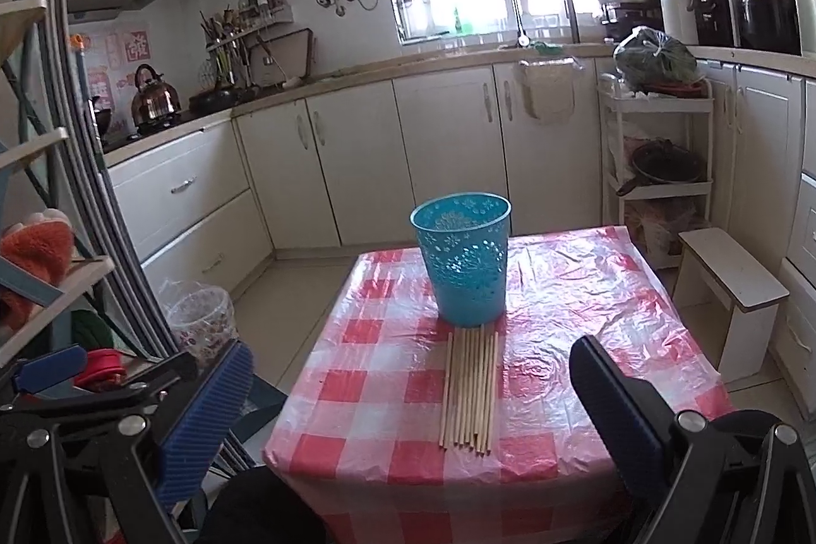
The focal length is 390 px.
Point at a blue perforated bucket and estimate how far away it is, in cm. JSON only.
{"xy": [462, 231], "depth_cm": 46.3}
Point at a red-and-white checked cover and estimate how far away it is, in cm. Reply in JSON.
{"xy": [353, 442], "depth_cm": 37.5}
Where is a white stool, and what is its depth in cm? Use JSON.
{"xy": [718, 268], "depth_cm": 74.0}
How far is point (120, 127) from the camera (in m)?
1.423
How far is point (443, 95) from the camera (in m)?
1.337
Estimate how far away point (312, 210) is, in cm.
167.4
